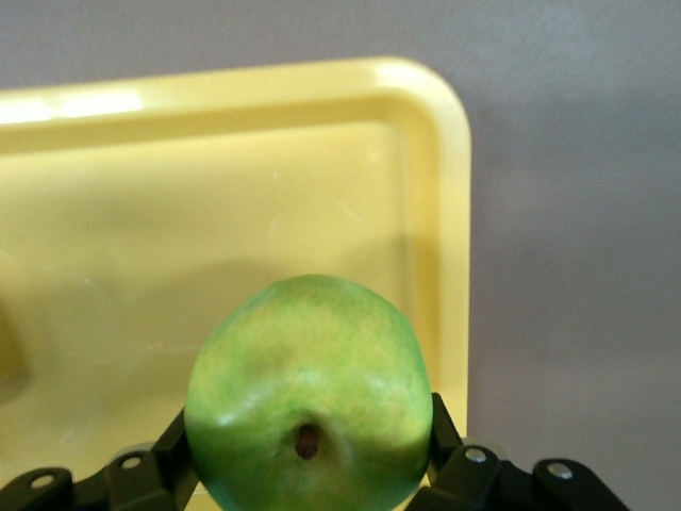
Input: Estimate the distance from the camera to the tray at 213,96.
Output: 16.3 centimeters
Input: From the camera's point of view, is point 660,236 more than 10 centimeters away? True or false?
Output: true
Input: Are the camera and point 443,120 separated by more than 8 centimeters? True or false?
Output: true
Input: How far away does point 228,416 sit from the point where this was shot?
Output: 11.4 centimeters
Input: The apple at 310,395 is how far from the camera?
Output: 11.4 centimeters
